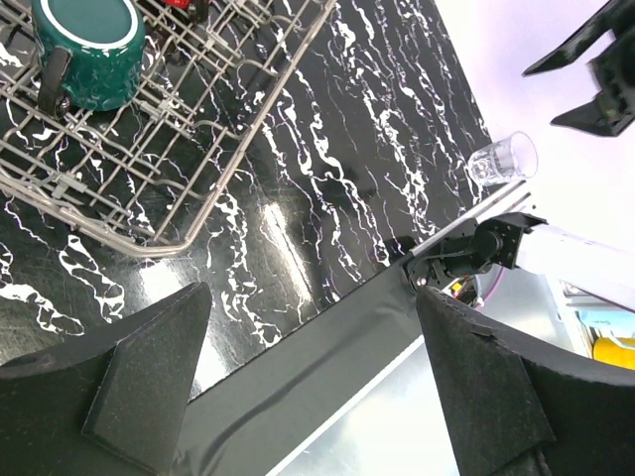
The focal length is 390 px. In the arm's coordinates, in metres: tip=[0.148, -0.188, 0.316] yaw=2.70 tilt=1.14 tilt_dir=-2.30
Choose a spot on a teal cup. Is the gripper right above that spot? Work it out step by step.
Teal cup: at (89, 40)
Spot straight below the gripper: (162, 305)
Error right in the picture: about -0.092 m
Error up in the picture: about 0.210 m
Picture right, in the arm's axes = (cos(yaw), sin(yaw)) = (cos(2.70), sin(2.70)) = (-0.904, 0.427)
Picture up, in the arm's axes = (-sin(yaw), cos(yaw)) = (-0.427, -0.904)
Move = error right * picture right + error up * picture up = -0.092 * (-0.904, 0.427) + 0.210 * (-0.427, -0.904) = (-0.007, -0.229) m
Target = tip + move = (0.148, -0.188) + (-0.007, -0.229) = (0.141, -0.417) m
Distance to move = sqrt((-0.007)^2 + (-0.229)^2) = 0.229 m
Lined up (within 0.02 m)? 0.229 >= 0.02, so no
